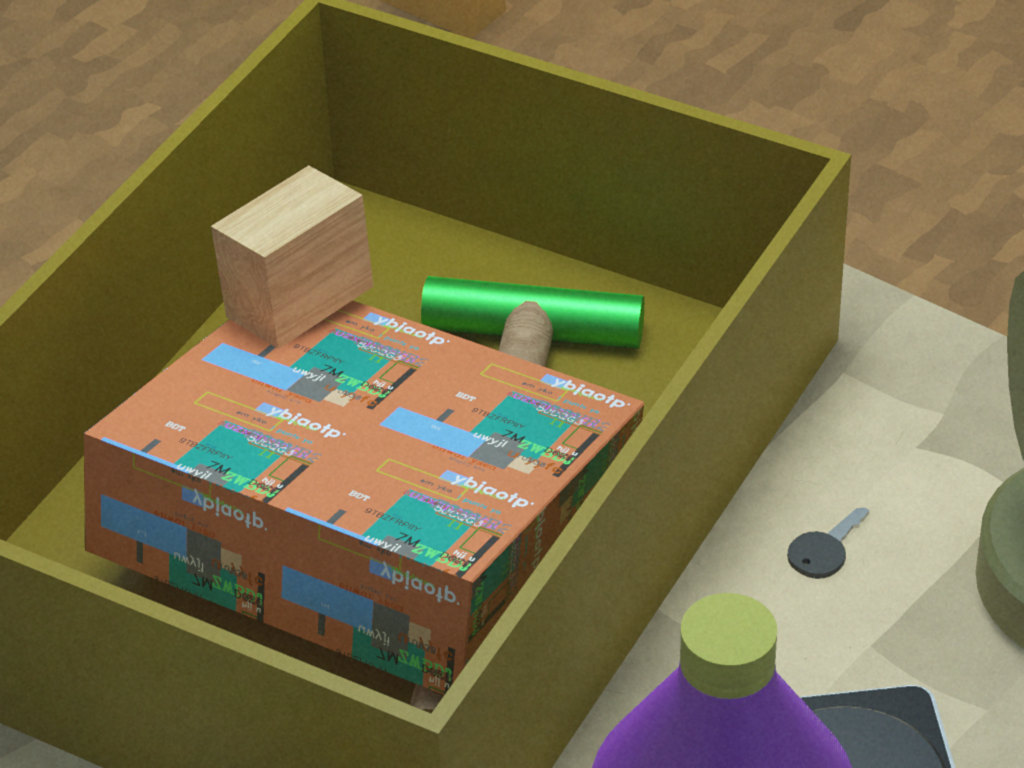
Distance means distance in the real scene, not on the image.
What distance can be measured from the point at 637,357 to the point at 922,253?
4.283 feet

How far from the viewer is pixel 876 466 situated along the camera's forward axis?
1.371 meters

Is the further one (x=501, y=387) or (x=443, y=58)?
(x=443, y=58)

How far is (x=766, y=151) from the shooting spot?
137.0 cm

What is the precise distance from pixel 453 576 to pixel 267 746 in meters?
0.104

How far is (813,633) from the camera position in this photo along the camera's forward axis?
1.295 m

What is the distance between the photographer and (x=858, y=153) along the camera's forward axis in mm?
2799

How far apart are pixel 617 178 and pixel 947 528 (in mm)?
247

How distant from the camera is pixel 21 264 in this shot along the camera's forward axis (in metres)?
2.710

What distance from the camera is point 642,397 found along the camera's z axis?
1406mm

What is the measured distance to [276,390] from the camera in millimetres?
1298

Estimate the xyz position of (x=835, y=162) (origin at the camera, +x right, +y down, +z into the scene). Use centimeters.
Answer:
(15.4, -10.5, 135.1)

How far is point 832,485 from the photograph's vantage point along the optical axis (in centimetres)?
136.3

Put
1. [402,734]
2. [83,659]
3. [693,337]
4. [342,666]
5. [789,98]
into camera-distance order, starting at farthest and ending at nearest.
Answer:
[789,98]
[693,337]
[342,666]
[83,659]
[402,734]

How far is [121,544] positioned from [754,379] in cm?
30.3

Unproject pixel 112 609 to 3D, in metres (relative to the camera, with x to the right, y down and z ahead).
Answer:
(-0.163, 0.092, 1.162)

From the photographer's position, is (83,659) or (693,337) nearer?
(83,659)
